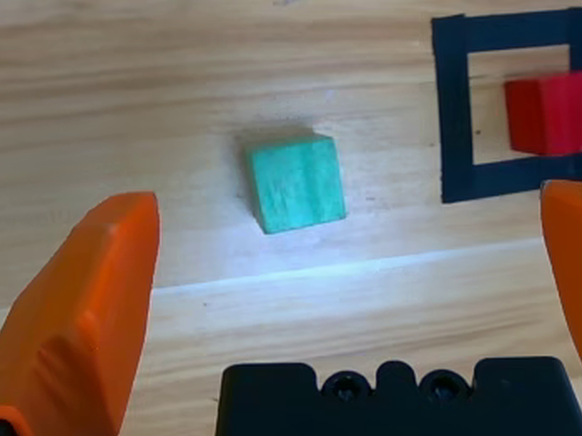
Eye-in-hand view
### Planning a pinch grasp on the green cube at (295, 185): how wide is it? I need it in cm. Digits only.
4.1

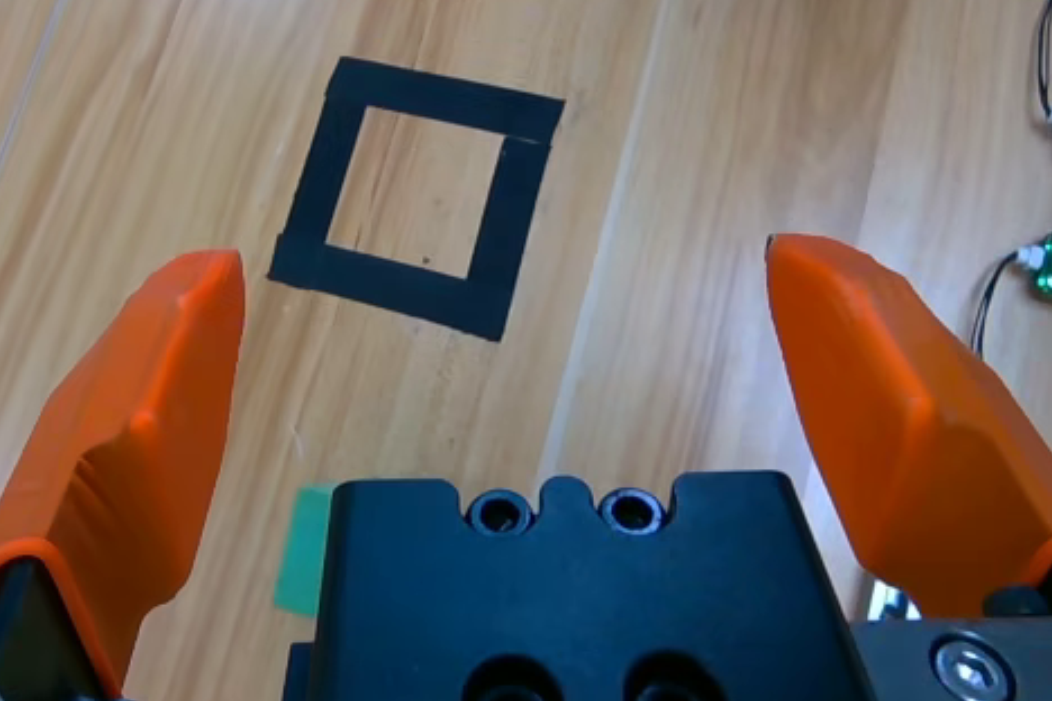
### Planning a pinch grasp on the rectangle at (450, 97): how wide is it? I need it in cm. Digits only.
10.1

